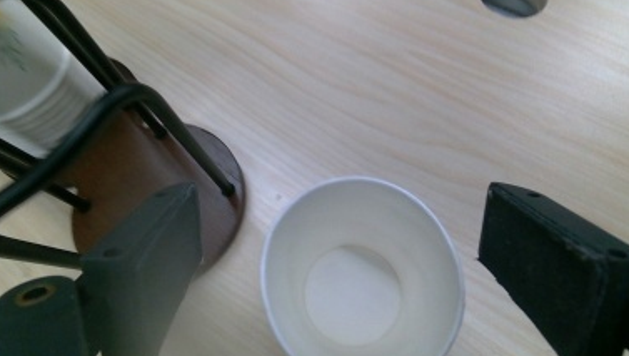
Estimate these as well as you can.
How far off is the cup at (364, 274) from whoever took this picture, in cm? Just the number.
20.4

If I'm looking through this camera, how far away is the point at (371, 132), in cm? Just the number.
23.9

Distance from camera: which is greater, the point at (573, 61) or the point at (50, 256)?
point at (573, 61)

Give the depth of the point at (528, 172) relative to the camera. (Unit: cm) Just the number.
22.2

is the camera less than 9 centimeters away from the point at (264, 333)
No.

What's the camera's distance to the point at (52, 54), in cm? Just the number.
19.9

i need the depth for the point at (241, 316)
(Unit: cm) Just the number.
19.9

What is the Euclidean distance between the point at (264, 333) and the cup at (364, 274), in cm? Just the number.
6.3

